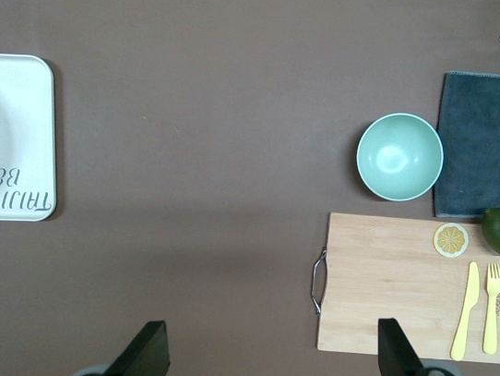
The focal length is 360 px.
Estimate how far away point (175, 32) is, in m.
0.57
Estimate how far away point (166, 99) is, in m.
0.57
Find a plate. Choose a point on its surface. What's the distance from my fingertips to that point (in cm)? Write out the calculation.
Where the fingertips would meet: pixel (273, 324), depth ≈ 16.4 cm
Plate: pixel (28, 119), depth ≈ 57.1 cm
Forward = object depth − fingertip depth = 57.1 − 16.4 = 40.7 cm
Right of the fingertips ≈ -42.4 cm
Down from the fingertips ≈ -18.1 cm
Total distance = √(forward² + right² + down²) = √(40.7² + (-42.4)² + (-18.1)²) = 61.5 cm
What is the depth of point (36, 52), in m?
0.57
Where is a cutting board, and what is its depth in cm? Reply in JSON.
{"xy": [386, 271], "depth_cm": 59.2}
